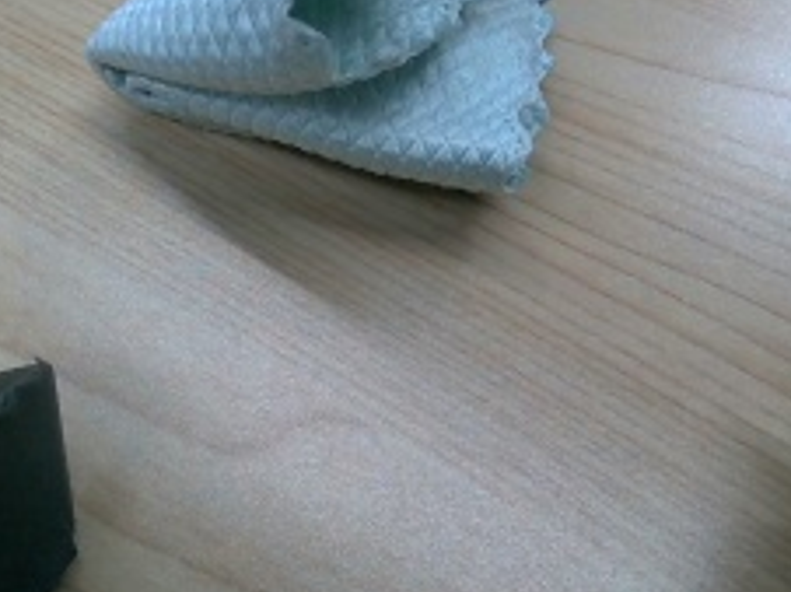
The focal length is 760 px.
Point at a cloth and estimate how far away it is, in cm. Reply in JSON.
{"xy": [334, 43], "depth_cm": 8.9}
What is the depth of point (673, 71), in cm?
12.8
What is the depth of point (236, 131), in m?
0.111
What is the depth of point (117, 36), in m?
0.105
